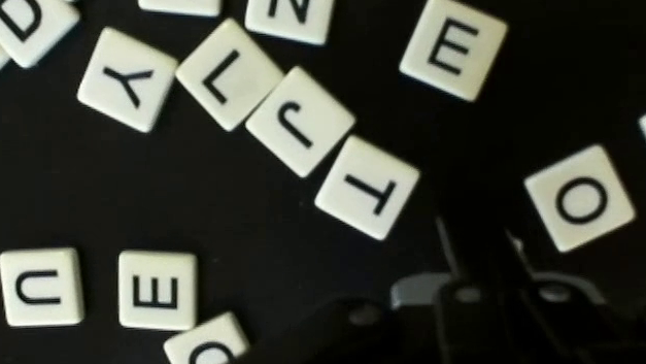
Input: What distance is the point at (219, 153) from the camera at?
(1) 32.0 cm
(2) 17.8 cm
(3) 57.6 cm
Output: (2) 17.8 cm
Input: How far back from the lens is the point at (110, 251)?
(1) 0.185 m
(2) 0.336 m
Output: (1) 0.185 m
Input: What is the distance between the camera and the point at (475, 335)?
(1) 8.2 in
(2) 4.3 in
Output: (2) 4.3 in
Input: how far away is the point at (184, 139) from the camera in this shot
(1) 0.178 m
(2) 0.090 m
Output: (1) 0.178 m
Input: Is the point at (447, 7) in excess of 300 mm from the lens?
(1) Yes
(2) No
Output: (2) No
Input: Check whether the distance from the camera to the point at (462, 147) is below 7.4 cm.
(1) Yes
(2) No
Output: (2) No
